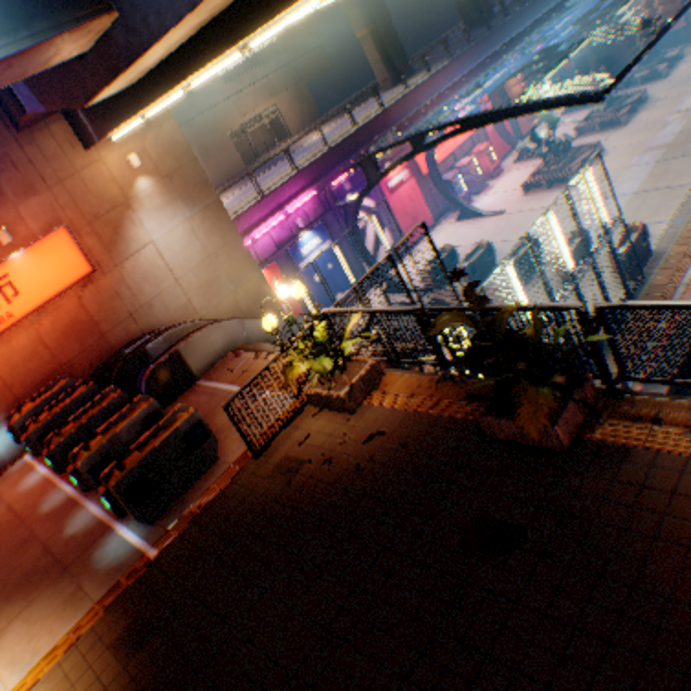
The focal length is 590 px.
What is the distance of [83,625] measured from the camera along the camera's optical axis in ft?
28.4

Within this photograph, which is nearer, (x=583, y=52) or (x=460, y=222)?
(x=460, y=222)

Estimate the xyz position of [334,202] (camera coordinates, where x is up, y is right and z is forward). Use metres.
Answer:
(6.81, -0.62, 27.32)

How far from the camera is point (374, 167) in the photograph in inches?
966

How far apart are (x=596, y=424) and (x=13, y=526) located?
11482mm

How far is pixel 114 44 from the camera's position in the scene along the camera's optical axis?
32.5 ft

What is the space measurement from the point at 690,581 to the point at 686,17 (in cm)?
4680

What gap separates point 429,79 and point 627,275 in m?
18.4

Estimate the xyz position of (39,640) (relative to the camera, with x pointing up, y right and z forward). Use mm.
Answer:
(-4451, -4676, 8830)

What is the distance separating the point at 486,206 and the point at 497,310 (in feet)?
85.9

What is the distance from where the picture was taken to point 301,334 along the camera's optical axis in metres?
10.3

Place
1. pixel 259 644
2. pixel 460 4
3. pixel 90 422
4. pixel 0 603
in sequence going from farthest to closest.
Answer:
1. pixel 460 4
2. pixel 90 422
3. pixel 0 603
4. pixel 259 644

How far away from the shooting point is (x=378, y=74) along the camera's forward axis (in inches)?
1791

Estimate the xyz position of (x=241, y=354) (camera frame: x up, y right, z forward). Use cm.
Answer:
(-19, -266, 1449)

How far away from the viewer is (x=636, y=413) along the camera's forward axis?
7683 millimetres

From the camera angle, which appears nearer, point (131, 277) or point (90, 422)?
point (90, 422)

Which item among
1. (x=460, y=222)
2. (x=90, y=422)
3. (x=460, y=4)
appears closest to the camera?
(x=90, y=422)

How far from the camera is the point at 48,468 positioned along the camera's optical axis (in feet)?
45.9

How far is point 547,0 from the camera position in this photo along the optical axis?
42212 mm

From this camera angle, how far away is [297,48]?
52.7 meters

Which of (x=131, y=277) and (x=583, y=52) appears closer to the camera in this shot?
(x=131, y=277)

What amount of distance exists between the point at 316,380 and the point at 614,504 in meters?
4.97

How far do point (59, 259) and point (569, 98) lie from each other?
1599 cm
